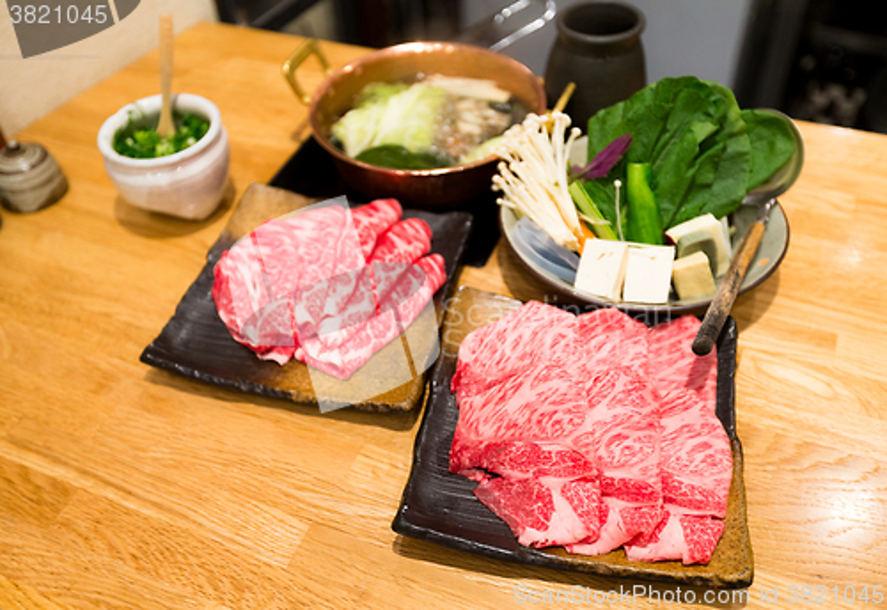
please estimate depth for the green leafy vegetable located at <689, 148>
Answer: Approximately 65.6 centimeters.
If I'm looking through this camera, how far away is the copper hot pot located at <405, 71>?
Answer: Approximately 82.9 centimeters.
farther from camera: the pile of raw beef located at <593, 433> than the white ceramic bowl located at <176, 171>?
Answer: No.
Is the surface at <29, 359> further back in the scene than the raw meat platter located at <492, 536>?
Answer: Yes.
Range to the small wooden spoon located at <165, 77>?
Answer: Approximately 71.4 centimeters.
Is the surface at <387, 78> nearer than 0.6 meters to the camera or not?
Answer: No.
